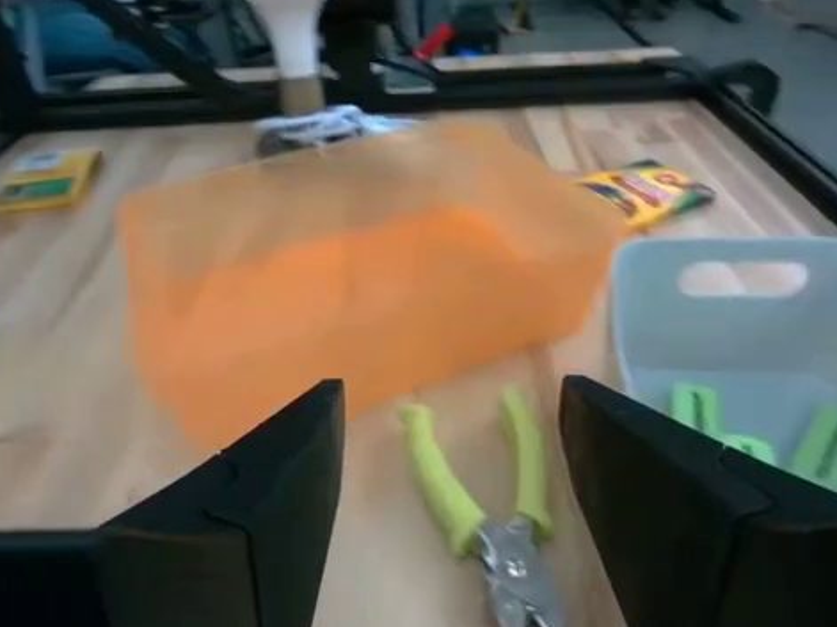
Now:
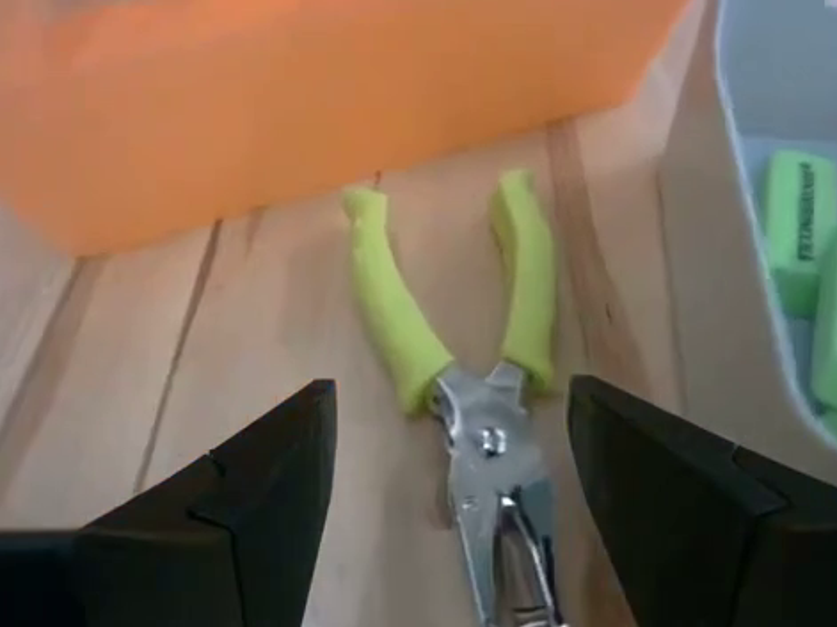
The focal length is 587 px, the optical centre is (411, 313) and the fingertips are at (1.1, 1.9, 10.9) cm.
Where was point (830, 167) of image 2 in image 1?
[712, 395]
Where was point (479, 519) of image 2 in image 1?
[513, 621]
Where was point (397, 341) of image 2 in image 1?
[445, 505]
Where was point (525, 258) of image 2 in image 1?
[524, 445]
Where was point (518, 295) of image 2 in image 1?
[522, 471]
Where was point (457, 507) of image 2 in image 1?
[499, 612]
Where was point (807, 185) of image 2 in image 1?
[698, 408]
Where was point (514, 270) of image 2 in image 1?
[518, 453]
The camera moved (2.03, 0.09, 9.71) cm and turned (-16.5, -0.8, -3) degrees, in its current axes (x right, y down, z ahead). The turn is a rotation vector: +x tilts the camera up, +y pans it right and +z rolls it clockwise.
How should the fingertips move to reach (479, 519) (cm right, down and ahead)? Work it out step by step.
In image 1: (513, 621)
Lens distortion: small
Without the rotation = (513, 621) rotated by (16.5, 0.8, 3) degrees = (500, 434)
Parallax in y = 434 − 519 = -85 px
Pixels from centre = 434 − 313 = 121 px
Depth = (focal length × move down − pixels from centre × move ahead) ÷ parallax = (587 × 0.09 − 121 × 9.71) ÷ (-85) = (52.83 − 1174.91) ÷ (-85) = -1122.08 ÷ (-85) = 13.2 cm
Right of the camera = (x − centre x) × depth ÷ focal length = (479 − 411) × 13.2 ÷ 587 = 1.5 cm
Down from the camera = (y − centre y) × depth ÷ focal length = (519 − 313) × 13.2 ÷ 587 = 4.6 cm
Offset = (right, down, depth) − fingertips = (1.5, 4.6, 13.2) − (1.1, 1.9, 10.9) = (0.4, 2.7, 2.3) cm
Between the fingers? no
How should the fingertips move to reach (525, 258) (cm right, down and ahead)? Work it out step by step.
In image 1: (524, 445)
Lens distortion: small
Without the rotation = (524, 445) rotated by (16.5, 0.8, 3) degrees = (527, 280)
Parallax in y = 280 − 258 = 22 px
Pixels from centre = 280 − 313 = -33 px
Depth = (focal length × move down − pixels from centre × move ahead) ÷ parallax = (587 × 0.09 − (-33) × 9.71) ÷ 22 = (52.83 − (-320.43)) ÷ 22 = 373.26 ÷ 22 = 17.0 cm
Right of the camera = (x − centre x) × depth ÷ focal length = (525 − 411) × 17.0 ÷ 587 = 3.3 cm
Down from the camera = (y − centre y) × depth ÷ focal length = (258 − 313) × 17.0 ÷ 587 = -1.6 cm
Offset = (right, down, depth) − fingertips = (3.3, -1.6, 17.0) − (1.1, 1.9, 10.9) = (2.2, -3.5, 6.1) cm
Between the fingers? no
